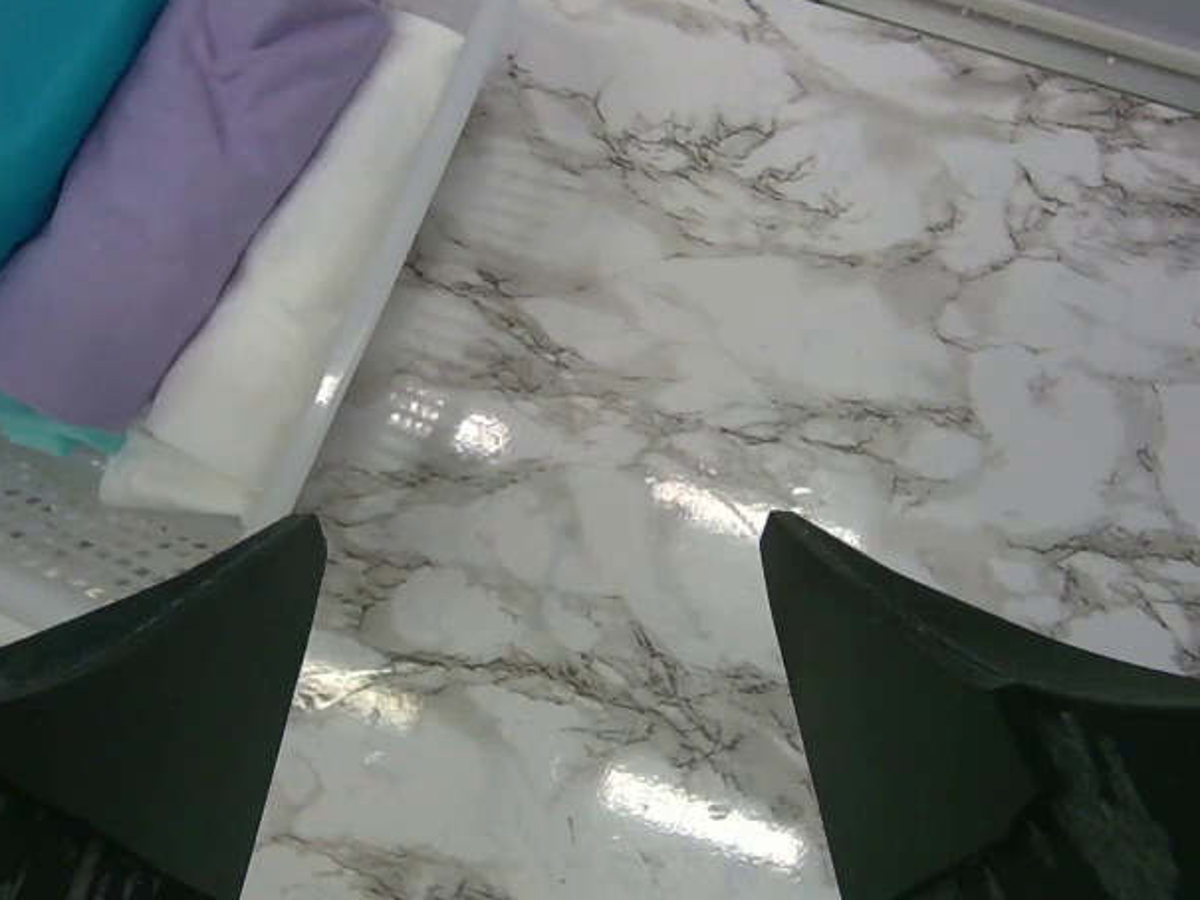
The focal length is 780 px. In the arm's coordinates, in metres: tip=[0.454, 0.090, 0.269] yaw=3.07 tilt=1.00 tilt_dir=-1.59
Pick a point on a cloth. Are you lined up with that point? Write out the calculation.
Cloth: pixel (268, 38)
Where the gripper would land, going straight down: (594, 528)
Gap right in the picture ≈ -0.136 m
Gap up in the picture ≈ 0.212 m
Picture right, in the arm's axes = (cos(yaw), sin(yaw)) = (cos(3.07), sin(3.07)) = (-0.997, 0.072)
Picture up, in the arm's axes = (-sin(yaw), cos(yaw)) = (-0.072, -0.997)
Move = gap right * picture right + gap up * picture up = -0.136 * (-0.997, 0.072) + 0.212 * (-0.072, -0.997) = (0.120, -0.221) m
New position = tip + move = (0.454, 0.090) + (0.120, -0.221) = (0.574, -0.131) m
Distance to move = sqrt(0.120^2 + (-0.221)^2) = 0.251 m
Lined up (within 0.02 m)? 0.251 >= 0.02, so no
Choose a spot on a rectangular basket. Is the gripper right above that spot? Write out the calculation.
Rectangular basket: pixel (24, 542)
Where the gripper would land, going straight down: (594, 528)
Gap right in the picture ≈ -0.309 m
Gap up in the picture ≈ -0.005 m
Picture right, in the arm's axes = (cos(yaw), sin(yaw)) = (cos(3.07), sin(3.07)) = (-0.997, 0.072)
Picture up, in the arm's axes = (-sin(yaw), cos(yaw)) = (-0.072, -0.997)
Move = gap right * picture right + gap up * picture up = -0.309 * (-0.997, 0.072) + (-0.005) * (-0.072, -0.997) = (0.308, -0.017) m
New position = tip + move = (0.454, 0.090) + (0.308, -0.017) = (0.762, 0.073) m
Distance to move = sqrt(0.308^2 + (-0.017)^2) = 0.308 m
Lined up (within 0.02 m)? 0.308 >= 0.02, so no
